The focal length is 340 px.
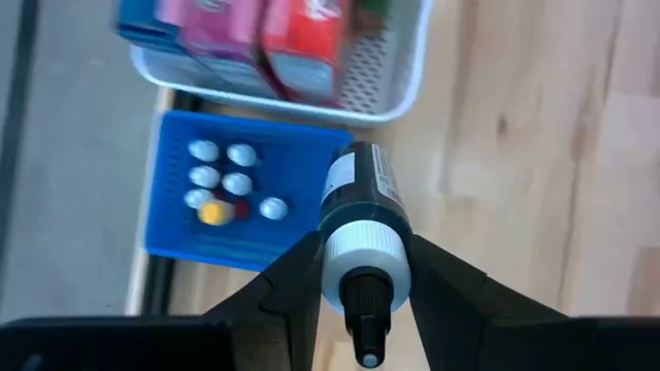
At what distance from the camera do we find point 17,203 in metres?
1.22

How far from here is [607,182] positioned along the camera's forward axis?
288mm

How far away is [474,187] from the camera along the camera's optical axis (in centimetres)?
29.5

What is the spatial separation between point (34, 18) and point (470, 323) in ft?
5.67

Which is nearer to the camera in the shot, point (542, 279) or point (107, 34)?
point (542, 279)

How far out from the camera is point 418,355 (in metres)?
0.30

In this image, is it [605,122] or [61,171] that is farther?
[61,171]

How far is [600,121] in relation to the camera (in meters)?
0.29

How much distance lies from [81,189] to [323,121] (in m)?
1.27

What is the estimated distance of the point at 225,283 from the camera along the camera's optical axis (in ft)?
1.02

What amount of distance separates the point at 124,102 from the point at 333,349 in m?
1.24

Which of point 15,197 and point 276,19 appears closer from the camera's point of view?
point 276,19

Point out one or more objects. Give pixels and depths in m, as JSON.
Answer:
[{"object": "blue bin", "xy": [176, 223], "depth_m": 0.282}, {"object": "white collar", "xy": [360, 247], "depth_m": 0.094}, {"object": "dark bottle", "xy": [360, 191], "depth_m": 0.118}]

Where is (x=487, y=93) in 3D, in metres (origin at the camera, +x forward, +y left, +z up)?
(0.295, -0.137, 0.085)

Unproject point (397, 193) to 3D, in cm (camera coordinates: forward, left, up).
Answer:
(12.9, -2.5, -0.2)

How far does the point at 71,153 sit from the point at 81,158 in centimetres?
4.5

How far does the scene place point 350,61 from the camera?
287 millimetres

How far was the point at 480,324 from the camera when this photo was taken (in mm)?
60
